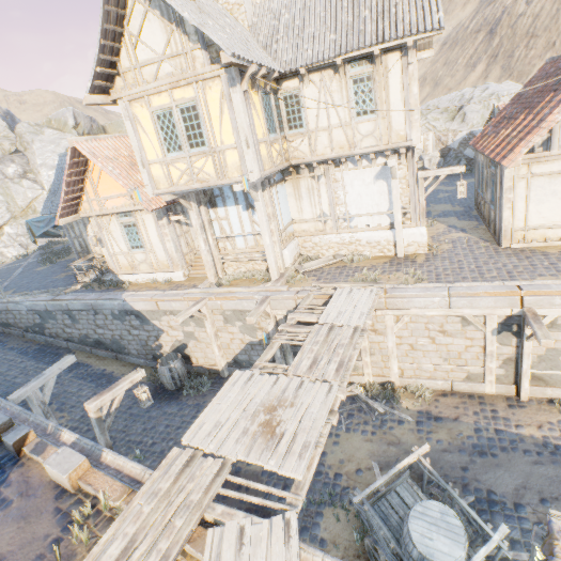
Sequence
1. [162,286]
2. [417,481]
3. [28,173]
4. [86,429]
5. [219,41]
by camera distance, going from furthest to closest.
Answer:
[28,173], [162,286], [86,429], [417,481], [219,41]

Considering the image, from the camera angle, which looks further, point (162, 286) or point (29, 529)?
point (162, 286)

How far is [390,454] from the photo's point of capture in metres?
9.27

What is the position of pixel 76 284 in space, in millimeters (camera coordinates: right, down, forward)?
(-10270, 161, 17722)

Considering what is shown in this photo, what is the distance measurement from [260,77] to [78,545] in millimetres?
10959

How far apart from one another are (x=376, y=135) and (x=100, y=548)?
12.0 m

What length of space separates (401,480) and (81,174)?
50.1 feet

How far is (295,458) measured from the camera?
5.62m

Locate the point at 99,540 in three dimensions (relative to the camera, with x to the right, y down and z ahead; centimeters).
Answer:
(-250, 360, 509)

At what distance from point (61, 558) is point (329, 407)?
454 cm

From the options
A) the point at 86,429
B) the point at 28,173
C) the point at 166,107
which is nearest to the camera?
the point at 166,107

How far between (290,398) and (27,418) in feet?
20.9

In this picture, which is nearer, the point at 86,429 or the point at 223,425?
the point at 223,425

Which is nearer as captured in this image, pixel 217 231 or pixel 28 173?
pixel 217 231

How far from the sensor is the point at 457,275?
34.8 feet

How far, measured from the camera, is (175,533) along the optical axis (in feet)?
16.3

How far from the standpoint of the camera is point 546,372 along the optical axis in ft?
31.3

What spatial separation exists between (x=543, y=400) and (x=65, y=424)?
1560 centimetres

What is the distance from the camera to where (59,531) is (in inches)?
223

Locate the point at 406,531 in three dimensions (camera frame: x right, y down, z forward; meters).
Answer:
(2.16, 4.24, 5.98)

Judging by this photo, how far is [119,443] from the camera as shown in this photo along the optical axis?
11726 mm

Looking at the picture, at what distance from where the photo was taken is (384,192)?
1245cm

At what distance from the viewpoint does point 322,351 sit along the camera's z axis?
315 inches
